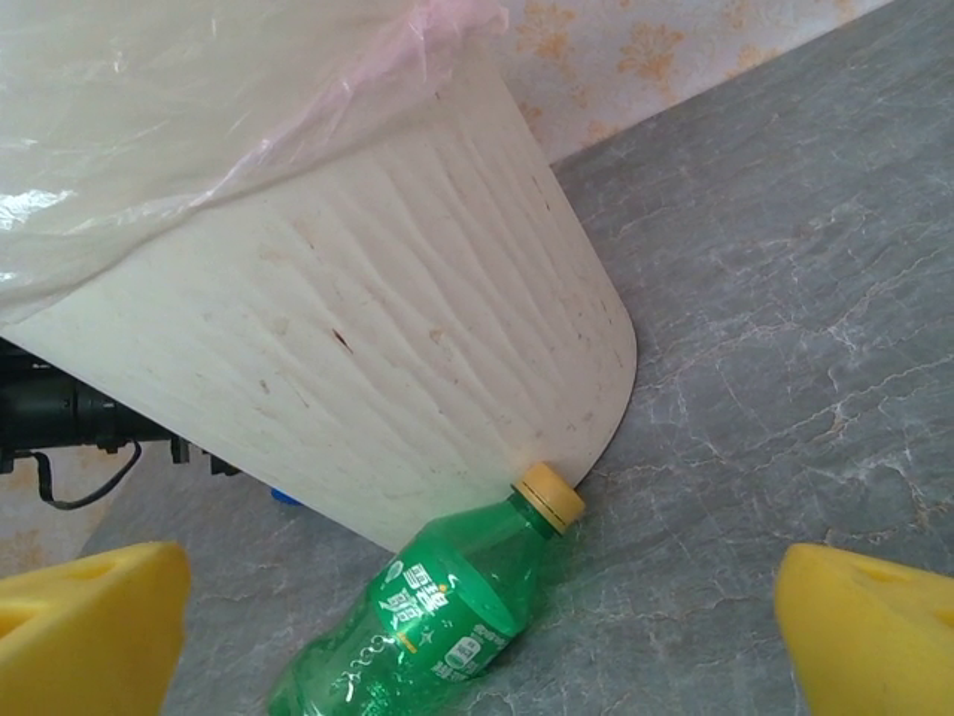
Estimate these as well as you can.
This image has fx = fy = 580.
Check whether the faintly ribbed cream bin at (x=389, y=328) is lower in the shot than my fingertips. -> No.
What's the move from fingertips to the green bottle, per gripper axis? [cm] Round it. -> About 2 cm to the left, 12 cm down and 9 cm forward.
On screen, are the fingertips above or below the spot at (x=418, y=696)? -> In the image, the fingertips are above the spot at (x=418, y=696).
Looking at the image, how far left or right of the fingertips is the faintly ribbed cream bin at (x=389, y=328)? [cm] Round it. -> Something like 3 cm to the left.
